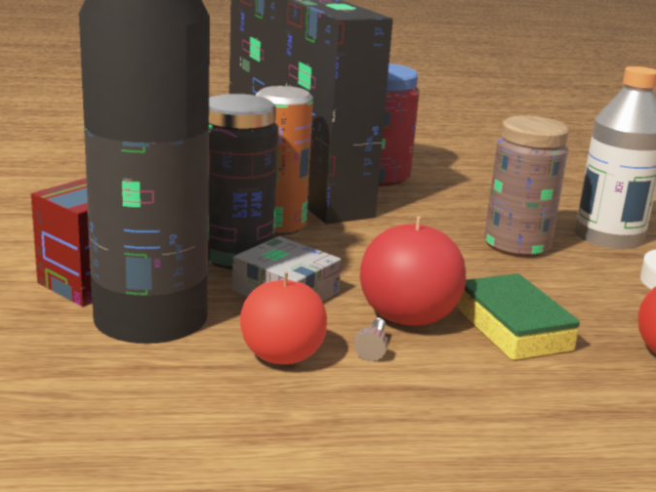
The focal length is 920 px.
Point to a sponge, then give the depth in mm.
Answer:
[518,316], 694 mm

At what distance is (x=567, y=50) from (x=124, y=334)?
4.534 feet

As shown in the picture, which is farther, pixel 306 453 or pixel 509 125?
pixel 509 125

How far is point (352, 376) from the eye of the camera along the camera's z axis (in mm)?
652

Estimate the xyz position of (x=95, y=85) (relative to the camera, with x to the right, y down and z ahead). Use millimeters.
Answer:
(-155, -107, 607)

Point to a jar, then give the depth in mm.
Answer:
(526, 185), 831 mm

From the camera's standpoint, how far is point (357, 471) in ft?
1.811

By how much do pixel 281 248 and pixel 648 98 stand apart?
14.78 inches

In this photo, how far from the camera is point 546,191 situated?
0.835 meters

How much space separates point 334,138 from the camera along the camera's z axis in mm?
875

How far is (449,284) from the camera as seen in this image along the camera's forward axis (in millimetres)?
691

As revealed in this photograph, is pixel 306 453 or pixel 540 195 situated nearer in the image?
pixel 306 453

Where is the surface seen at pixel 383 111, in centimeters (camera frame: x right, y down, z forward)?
(5.3, -13.0, 88.8)

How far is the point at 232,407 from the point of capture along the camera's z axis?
0.606 meters

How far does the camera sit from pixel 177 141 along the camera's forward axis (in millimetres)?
621

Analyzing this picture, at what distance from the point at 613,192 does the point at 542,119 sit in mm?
101

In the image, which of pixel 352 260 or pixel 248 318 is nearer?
pixel 248 318

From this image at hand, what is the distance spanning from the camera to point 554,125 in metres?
0.840

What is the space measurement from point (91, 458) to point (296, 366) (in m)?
0.168

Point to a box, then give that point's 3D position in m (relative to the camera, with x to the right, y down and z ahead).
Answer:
(338, 81), at (0.009, -0.153, 0.853)
